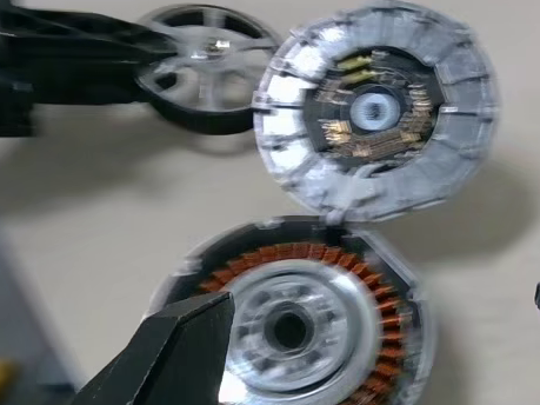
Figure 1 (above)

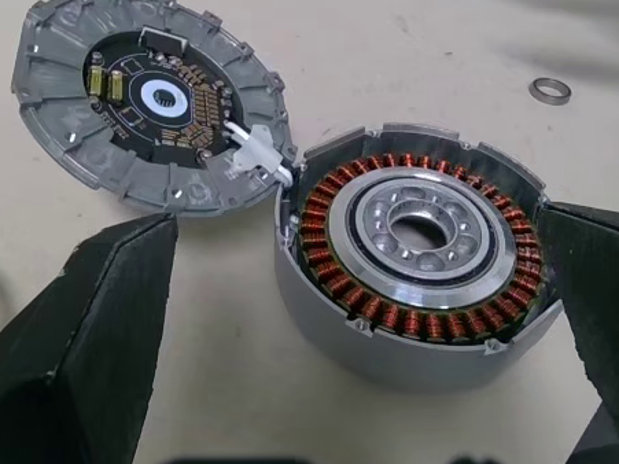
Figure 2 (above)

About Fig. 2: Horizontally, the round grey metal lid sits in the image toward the left.
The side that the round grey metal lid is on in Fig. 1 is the right.
